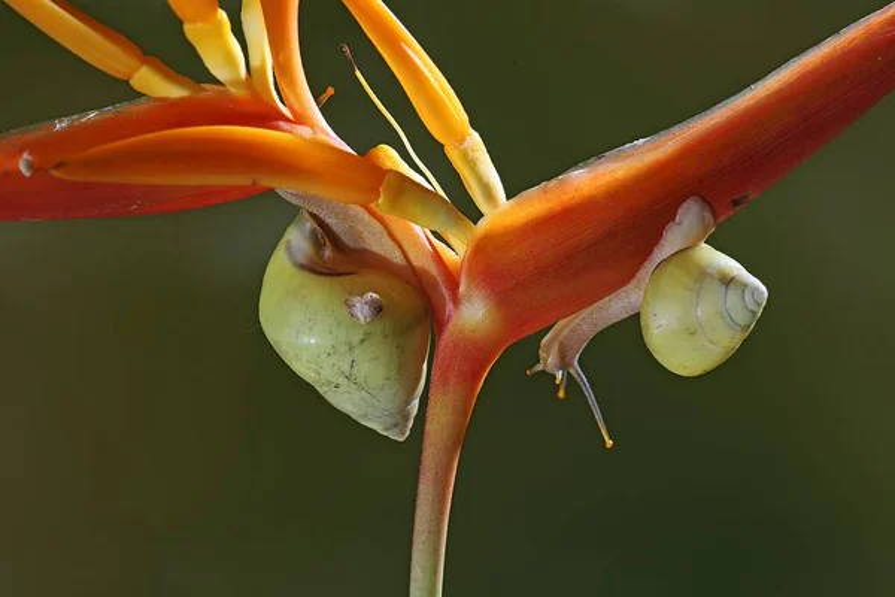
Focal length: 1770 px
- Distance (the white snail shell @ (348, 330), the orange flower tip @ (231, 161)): 2cm
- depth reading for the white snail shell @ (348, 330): 17cm
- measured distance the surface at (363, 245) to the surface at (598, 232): 3cm
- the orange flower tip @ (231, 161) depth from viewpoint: 16cm
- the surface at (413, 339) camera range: 18cm
